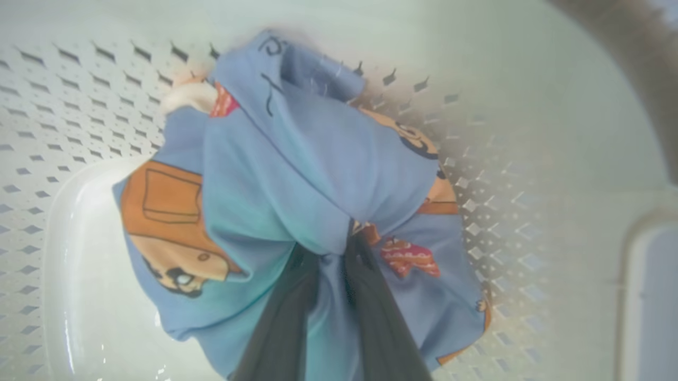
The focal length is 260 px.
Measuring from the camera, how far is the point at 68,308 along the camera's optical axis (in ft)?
0.490

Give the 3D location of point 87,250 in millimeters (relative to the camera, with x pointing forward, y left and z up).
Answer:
(158, 159, -41)

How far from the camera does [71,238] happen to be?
148 mm

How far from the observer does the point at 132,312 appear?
17.0 cm

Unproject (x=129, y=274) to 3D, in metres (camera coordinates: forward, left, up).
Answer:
(0.171, 0.142, -0.061)

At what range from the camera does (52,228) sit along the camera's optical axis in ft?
0.445

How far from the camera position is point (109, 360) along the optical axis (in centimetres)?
16.1

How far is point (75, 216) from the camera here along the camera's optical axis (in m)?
0.144

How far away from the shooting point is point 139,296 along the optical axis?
172mm

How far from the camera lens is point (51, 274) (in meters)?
0.140

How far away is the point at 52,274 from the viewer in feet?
0.462
